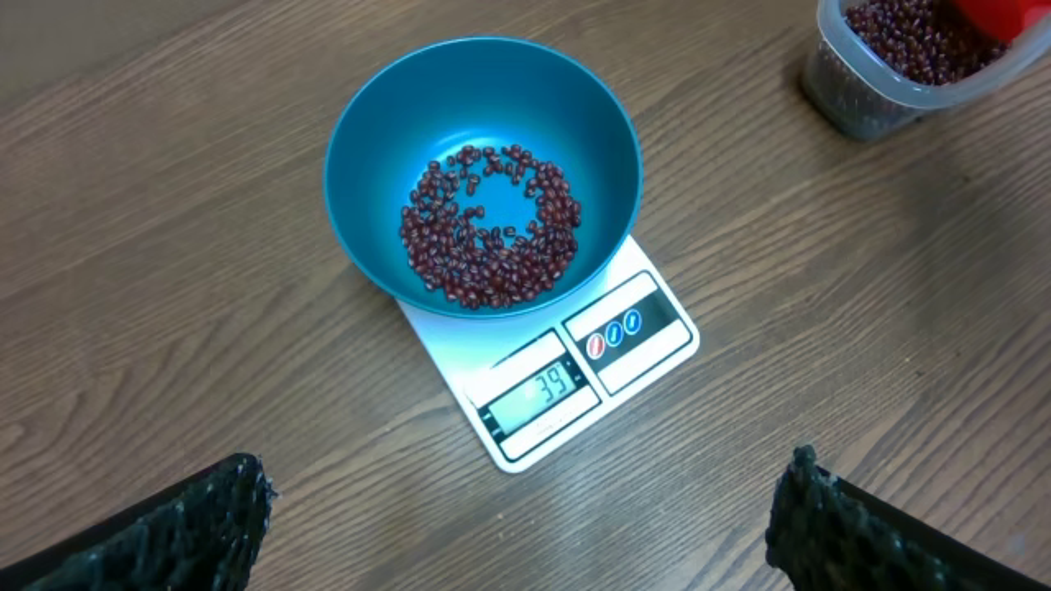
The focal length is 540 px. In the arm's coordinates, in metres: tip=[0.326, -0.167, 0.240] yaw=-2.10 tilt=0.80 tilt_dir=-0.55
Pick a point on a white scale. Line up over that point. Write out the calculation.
White scale: pixel (542, 368)
Where the gripper would land: (519, 488)
Gap right in the image ~ 0.014 m
Gap up in the image ~ 0.069 m
Image right, in the arm's axes = (cos(yaw), sin(yaw)) = (cos(-2.10), sin(-2.10)) = (-0.505, -0.863)
Image up, in the arm's axes = (-sin(yaw), cos(yaw)) = (0.863, -0.505)
Move = gap right * image right + gap up * image up = 0.014 * (-0.505, -0.863) + 0.069 * (0.863, -0.505) = (0.052, -0.047) m
New position = tip + move = (0.326, -0.167) + (0.052, -0.047) = (0.378, -0.214) m
Length of the move = sqrt(0.052**2 + (-0.047)**2) = 0.070 m
Already lined up (within 0.02 m)? 0.070 >= 0.02, so no
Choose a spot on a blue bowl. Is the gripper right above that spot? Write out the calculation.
Blue bowl: pixel (480, 91)
Where the gripper would land: (519, 488)
Gap right in the image ~ -0.026 m
Gap up in the image ~ 0.231 m
Image right, in the arm's axes = (cos(yaw), sin(yaw)) = (cos(-2.10), sin(-2.10)) = (-0.505, -0.863)
Image up, in the arm's axes = (-sin(yaw), cos(yaw)) = (0.863, -0.505)
Move = gap right * image right + gap up * image up = -0.026 * (-0.505, -0.863) + 0.231 * (0.863, -0.505) = (0.212, -0.094) m
New position = tip + move = (0.326, -0.167) + (0.212, -0.094) = (0.538, -0.261) m
Length of the move = sqrt(0.212**2 + (-0.094)**2) = 0.232 m
Lined up (within 0.02 m)? 0.232 >= 0.02, so no
